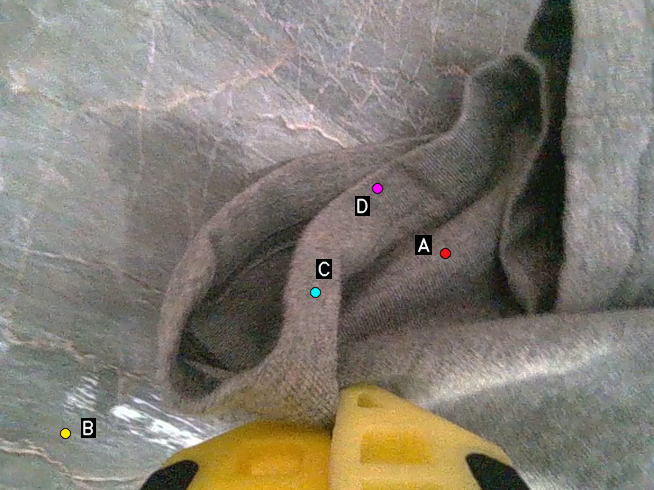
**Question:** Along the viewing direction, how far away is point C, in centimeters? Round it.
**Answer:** 9

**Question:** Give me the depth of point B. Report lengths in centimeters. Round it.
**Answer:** 11

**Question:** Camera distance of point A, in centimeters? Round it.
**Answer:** 12

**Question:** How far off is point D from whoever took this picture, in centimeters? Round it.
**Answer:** 11

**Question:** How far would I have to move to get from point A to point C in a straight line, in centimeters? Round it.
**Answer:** 4

